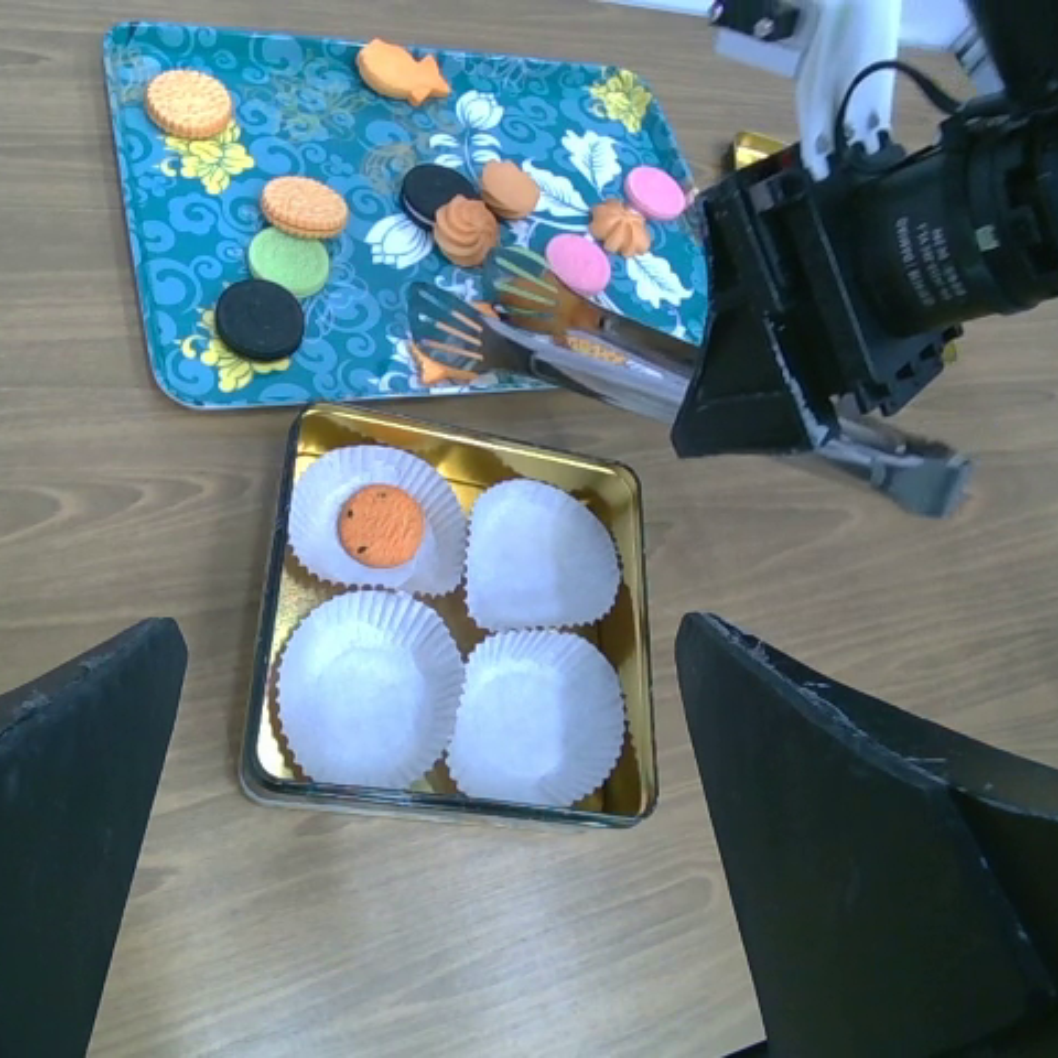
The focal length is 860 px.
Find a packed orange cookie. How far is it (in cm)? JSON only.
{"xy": [188, 100], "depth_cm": 48.2}
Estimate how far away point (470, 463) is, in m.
0.430
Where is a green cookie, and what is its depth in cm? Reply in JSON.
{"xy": [294, 263], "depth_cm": 46.3}
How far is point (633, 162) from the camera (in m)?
0.598
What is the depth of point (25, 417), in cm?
39.4
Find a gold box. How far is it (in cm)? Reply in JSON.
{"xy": [477, 461], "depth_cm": 42.8}
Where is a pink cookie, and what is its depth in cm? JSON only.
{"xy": [578, 263], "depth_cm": 53.1}
